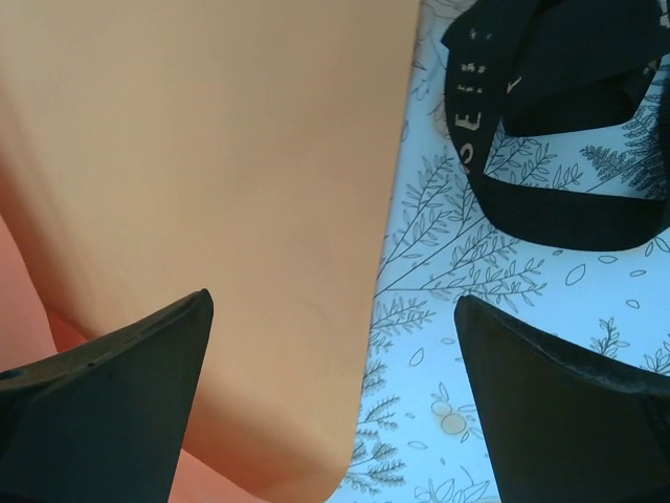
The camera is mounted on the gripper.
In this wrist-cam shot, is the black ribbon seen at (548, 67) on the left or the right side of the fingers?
Right.

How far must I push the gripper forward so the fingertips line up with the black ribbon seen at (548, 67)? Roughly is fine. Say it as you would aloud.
Four centimetres.

